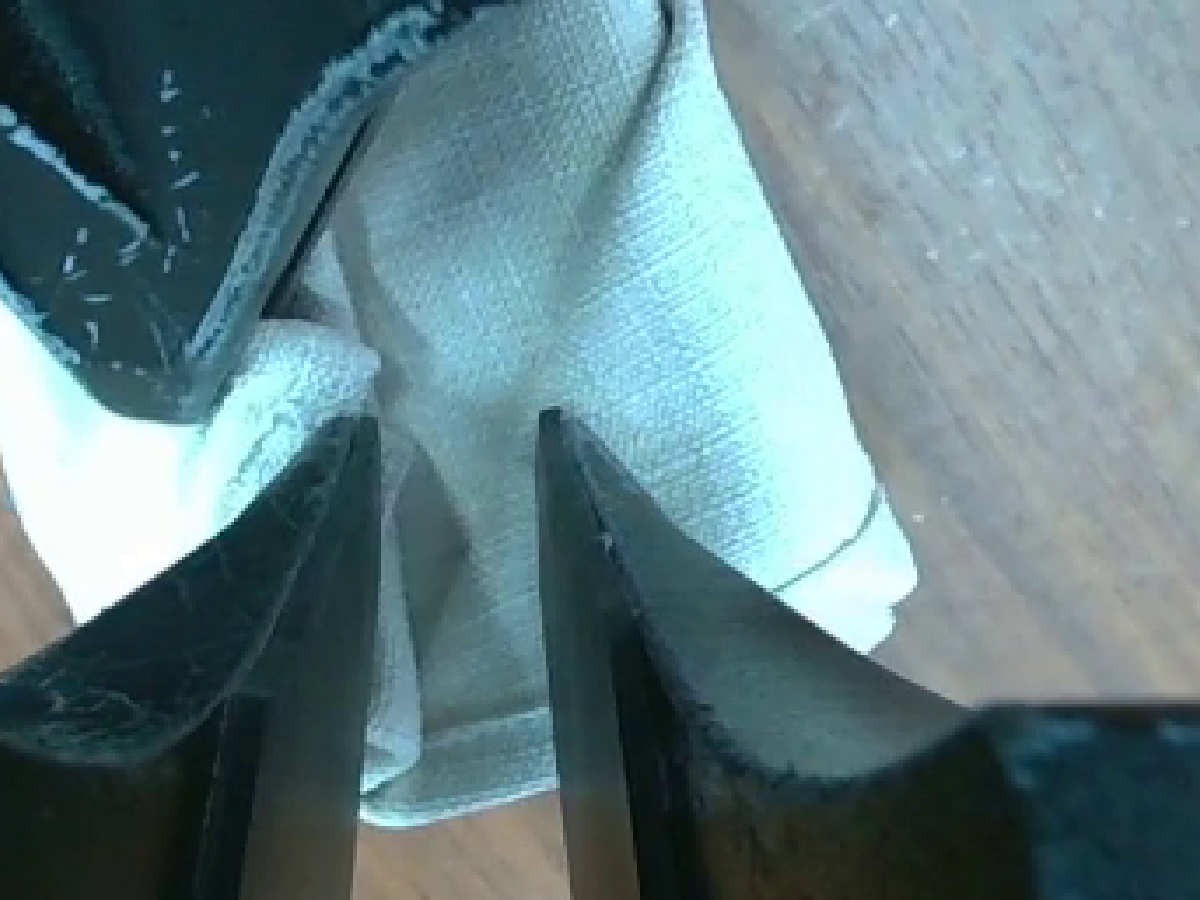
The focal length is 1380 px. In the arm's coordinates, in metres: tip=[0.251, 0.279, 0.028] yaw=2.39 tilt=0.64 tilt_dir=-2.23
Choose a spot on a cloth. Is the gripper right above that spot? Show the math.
Cloth: at (551, 225)
Where the gripper would land: (458, 420)
Offset right in the image ≈ 0.011 m
Offset up in the image ≈ 0.024 m
Image right, in the arm's axes = (cos(yaw), sin(yaw)) = (cos(2.39), sin(2.39)) = (-0.731, 0.683)
Image up, in the arm's axes = (-sin(yaw), cos(yaw)) = (-0.683, -0.731)
Move = offset right × image right + offset up × image up = 0.011 × (-0.731, 0.683) + 0.024 × (-0.683, -0.731) = (-0.024, -0.010) m
Goal = tip + move = (0.251, 0.279) + (-0.024, -0.010) = (0.227, 0.269) m
Distance to move = √((-0.024)² + (-0.010)²) = 0.026 m
Lined up (within 0.02 m)? 0.026 ≥ 0.02, so no
